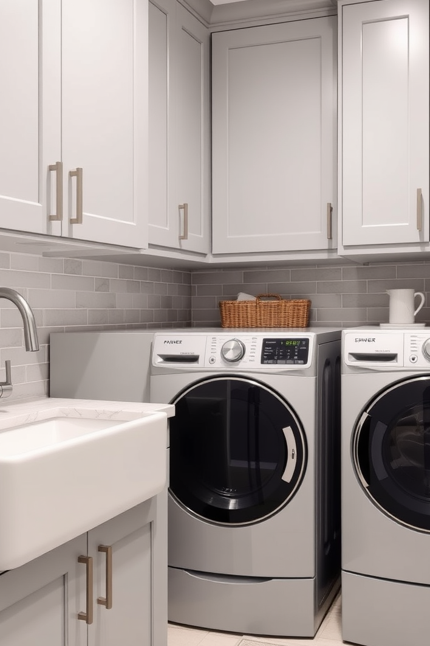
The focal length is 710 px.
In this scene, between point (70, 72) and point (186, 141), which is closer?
point (70, 72)

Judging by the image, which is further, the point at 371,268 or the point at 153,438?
the point at 371,268

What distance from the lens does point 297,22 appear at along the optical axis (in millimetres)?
3022

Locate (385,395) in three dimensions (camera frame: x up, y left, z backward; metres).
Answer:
(-0.25, -0.59, -2.42)

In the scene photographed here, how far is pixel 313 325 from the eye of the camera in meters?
3.42

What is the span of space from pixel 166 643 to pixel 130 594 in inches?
11.8

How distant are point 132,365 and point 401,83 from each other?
149 centimetres

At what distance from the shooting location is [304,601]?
8.10 feet

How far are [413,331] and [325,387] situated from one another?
1.37 ft

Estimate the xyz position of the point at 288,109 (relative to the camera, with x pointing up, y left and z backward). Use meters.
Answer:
(0.89, -0.31, -3.04)

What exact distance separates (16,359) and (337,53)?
5.79 ft

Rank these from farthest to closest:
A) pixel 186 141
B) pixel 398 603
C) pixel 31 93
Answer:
pixel 186 141, pixel 398 603, pixel 31 93

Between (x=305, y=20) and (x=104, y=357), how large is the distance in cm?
163

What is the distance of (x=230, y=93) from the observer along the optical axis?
312cm

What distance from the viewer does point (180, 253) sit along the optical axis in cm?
289

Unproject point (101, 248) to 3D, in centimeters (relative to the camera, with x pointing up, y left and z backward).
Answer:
(23, 35, -220)

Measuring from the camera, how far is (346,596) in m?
2.47

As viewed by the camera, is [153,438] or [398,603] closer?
[153,438]

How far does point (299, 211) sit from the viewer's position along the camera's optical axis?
3032 millimetres

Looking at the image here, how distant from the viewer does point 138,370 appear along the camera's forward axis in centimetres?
259

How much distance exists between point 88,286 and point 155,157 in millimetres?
557

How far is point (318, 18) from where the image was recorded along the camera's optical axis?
2.99m

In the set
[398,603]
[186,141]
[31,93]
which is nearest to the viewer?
[31,93]
